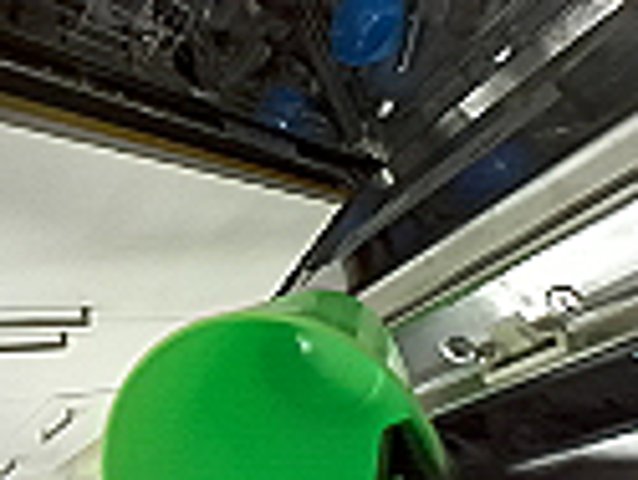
Relative to the camera, the spot at pixel (262, 365) sits at a depth of 193 mm.
The spot at pixel (222, 390) lies at a distance from the spot at pixel (262, 365) of about 20 mm.
The distance from the camera to the spot at pixel (308, 416) comes out to 193 mm.
Looking at the spot at pixel (58, 405) and the spot at pixel (63, 319), the camera sits closer to the spot at pixel (63, 319).
In this photo, of the spot at pixel (359, 28) and the spot at pixel (222, 390), the more distant one is the spot at pixel (359, 28).
Seen from the camera, the spot at pixel (196, 451) lies at a depth of 169 mm.
